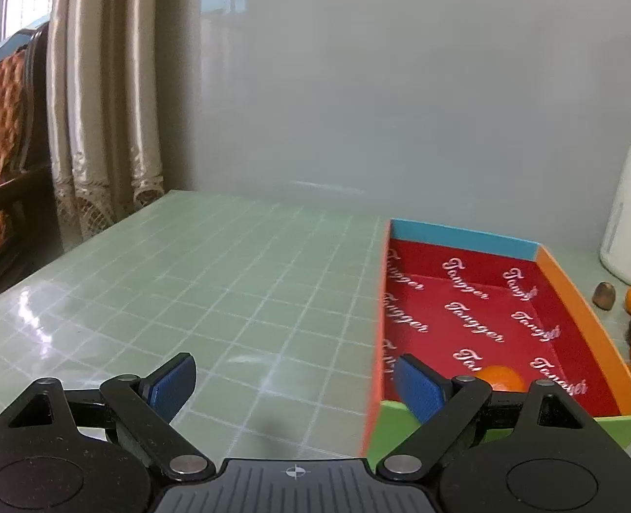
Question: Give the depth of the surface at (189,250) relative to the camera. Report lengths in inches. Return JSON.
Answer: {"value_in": 15.8}

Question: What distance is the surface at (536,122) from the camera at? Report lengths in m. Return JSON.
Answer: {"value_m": 0.455}

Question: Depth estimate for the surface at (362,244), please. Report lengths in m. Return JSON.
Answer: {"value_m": 0.439}

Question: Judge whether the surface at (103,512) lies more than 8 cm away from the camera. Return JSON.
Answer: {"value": false}

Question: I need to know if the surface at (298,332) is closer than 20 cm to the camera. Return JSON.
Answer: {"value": false}

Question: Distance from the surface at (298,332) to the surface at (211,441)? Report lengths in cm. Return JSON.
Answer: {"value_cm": 11.8}

